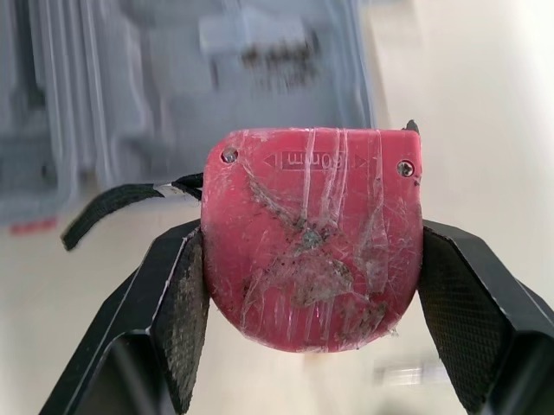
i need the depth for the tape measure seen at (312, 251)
0.08 meters
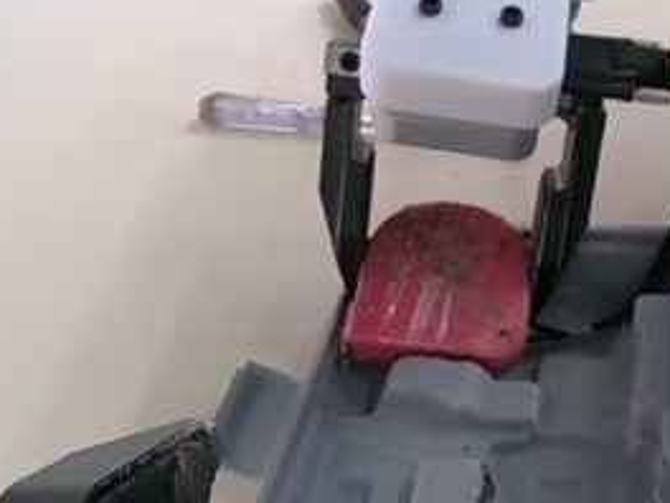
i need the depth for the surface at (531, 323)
0.33 meters
